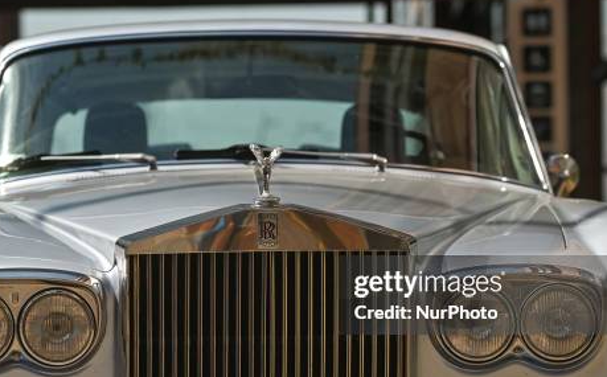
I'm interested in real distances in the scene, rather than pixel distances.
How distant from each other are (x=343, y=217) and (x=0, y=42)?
65.1ft

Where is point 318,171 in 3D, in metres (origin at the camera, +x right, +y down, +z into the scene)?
(0.04, -0.05, 7.75)

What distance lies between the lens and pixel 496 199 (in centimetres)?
758

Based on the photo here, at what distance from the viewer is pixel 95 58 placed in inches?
342

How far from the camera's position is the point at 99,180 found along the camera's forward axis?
7.65 meters

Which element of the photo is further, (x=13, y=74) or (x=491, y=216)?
(x=13, y=74)

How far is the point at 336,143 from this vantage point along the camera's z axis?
8.52 m

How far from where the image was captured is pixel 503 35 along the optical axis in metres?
25.5

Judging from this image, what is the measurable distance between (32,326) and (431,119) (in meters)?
3.10

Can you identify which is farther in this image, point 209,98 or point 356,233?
point 209,98

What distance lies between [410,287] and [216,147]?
2.23 metres

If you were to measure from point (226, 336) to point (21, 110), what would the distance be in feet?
8.76

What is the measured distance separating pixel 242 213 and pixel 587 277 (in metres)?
0.78

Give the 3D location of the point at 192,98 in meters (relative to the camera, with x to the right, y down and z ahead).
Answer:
(-0.35, -0.29, 8.55)

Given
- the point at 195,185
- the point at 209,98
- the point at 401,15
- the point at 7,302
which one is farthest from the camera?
the point at 401,15

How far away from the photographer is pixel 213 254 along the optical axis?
5.93 metres

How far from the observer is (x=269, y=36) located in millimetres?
8874

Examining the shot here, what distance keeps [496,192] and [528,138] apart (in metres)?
0.98

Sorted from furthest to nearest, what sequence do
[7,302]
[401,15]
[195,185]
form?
[401,15] > [195,185] > [7,302]

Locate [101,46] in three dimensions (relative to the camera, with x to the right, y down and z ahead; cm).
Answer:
(-66, -46, 875)

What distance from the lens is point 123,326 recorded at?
5.92 m

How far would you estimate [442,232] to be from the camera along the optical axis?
639 centimetres

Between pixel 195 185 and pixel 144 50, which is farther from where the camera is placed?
pixel 144 50
